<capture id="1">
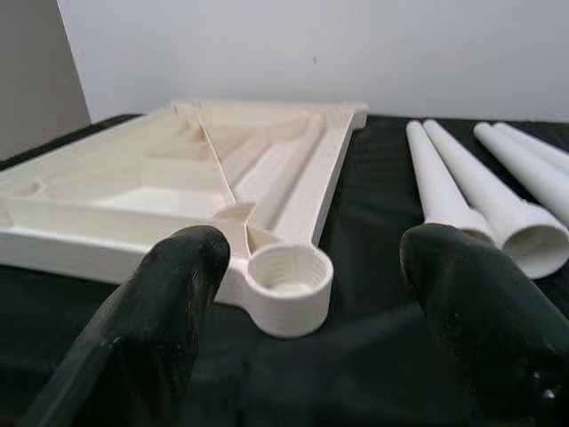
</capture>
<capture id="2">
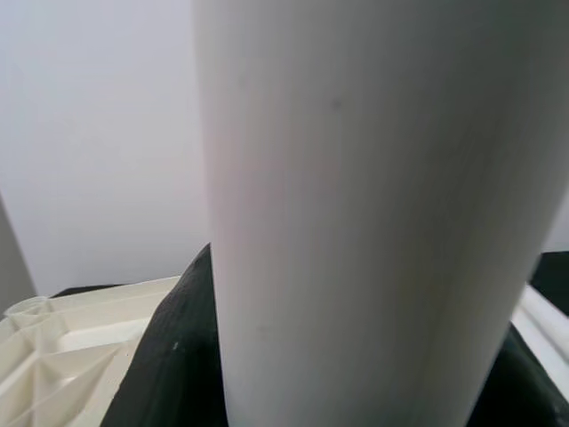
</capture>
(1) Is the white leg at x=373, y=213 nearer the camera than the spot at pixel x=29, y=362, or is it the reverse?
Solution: the white leg at x=373, y=213
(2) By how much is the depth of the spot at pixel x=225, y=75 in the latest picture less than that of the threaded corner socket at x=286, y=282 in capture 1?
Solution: 18.2 cm
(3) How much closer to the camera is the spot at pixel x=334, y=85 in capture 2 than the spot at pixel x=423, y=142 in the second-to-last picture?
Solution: 38.9 cm
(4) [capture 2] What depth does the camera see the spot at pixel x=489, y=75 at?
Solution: 4.2 cm
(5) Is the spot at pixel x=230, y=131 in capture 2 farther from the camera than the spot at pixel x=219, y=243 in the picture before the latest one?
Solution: nope
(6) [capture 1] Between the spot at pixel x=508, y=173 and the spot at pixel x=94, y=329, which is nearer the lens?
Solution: the spot at pixel x=94, y=329
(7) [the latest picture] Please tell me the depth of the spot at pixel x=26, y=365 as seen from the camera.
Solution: 33.9 cm
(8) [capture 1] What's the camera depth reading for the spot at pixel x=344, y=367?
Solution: 19.5 cm
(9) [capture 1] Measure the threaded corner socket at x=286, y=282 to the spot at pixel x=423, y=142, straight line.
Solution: 28.9 cm
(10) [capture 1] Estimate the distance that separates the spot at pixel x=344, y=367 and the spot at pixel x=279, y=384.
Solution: 3.6 cm
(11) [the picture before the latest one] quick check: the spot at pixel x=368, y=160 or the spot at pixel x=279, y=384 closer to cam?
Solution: the spot at pixel x=279, y=384
